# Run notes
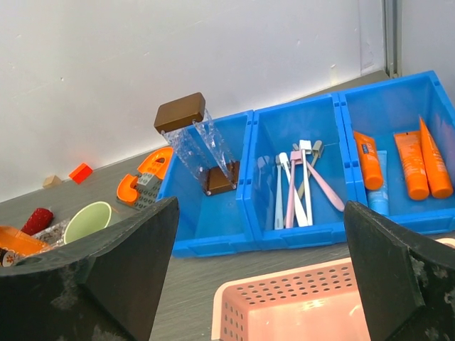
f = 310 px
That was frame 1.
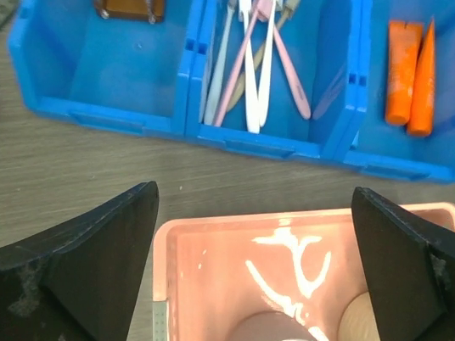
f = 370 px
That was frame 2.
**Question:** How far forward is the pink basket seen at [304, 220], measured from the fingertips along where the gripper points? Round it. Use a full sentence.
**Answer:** The remaining forward travel before the fingers are even with the pink basket seen at [304, 220] is 4 in.

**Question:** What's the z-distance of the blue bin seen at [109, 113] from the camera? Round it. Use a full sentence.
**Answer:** The camera sees the blue bin seen at [109, 113] at a depth of 14 in.

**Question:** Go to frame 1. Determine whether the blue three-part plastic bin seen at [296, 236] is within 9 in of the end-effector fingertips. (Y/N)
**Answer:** N

